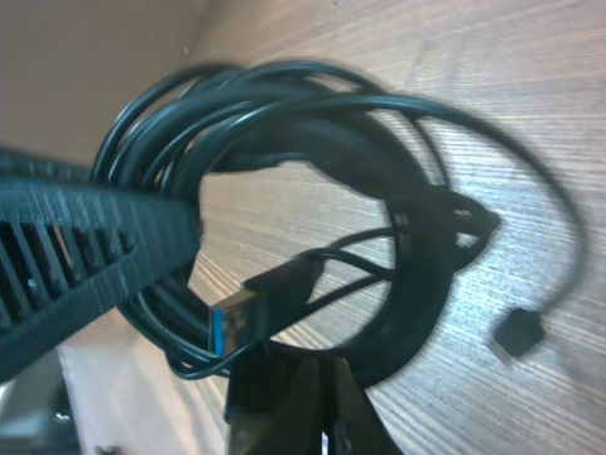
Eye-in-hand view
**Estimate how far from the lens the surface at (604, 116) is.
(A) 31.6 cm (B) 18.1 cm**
B

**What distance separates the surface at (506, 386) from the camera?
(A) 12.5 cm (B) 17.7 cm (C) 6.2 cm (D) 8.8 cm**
B

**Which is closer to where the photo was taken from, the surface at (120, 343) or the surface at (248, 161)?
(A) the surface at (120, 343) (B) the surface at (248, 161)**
B

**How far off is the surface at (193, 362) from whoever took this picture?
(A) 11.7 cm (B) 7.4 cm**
A

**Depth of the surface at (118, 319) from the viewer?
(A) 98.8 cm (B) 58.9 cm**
B

